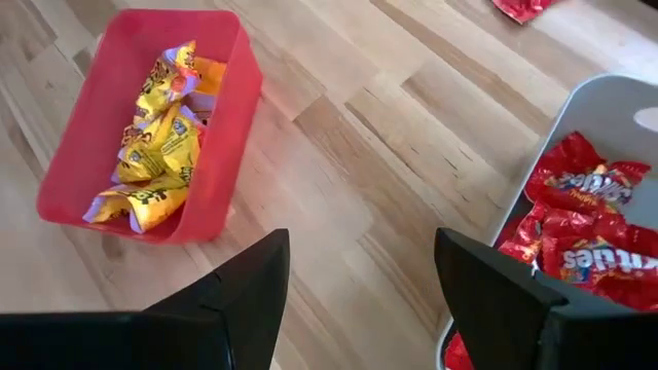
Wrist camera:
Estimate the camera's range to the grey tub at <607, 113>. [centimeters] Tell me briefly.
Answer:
Close to 20.2 centimeters.
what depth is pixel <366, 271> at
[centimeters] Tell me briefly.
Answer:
25.6 centimeters or so.
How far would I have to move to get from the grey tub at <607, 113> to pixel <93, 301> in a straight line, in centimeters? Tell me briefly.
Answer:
Estimated: 41.8 centimeters.
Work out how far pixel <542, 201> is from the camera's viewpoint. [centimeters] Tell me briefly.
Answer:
The depth is 21.9 centimeters.
